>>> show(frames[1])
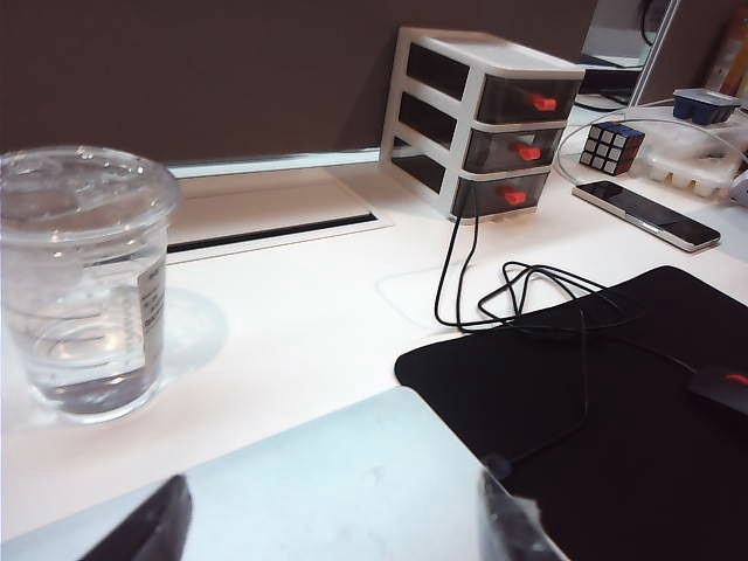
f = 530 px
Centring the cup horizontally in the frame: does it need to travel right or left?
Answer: right
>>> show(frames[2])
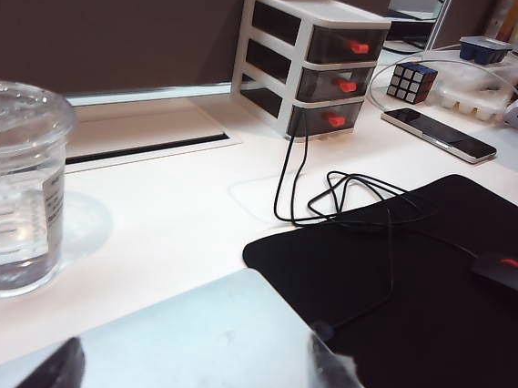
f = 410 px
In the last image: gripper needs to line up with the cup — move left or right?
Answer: left
